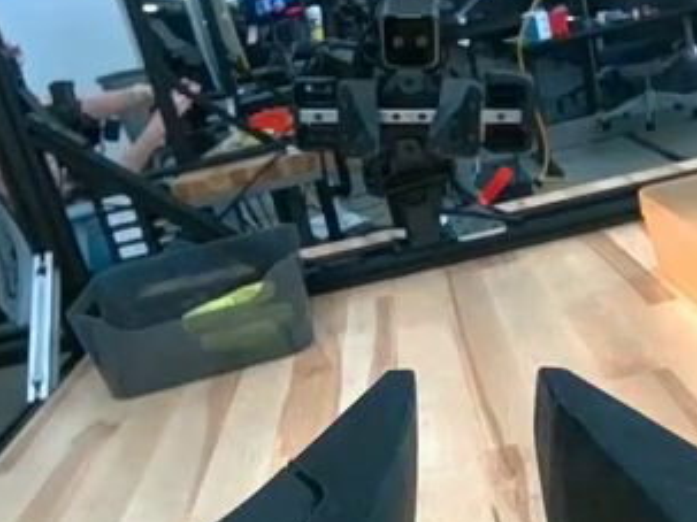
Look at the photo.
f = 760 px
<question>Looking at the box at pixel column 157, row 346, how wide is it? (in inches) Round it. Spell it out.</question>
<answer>seven inches</answer>
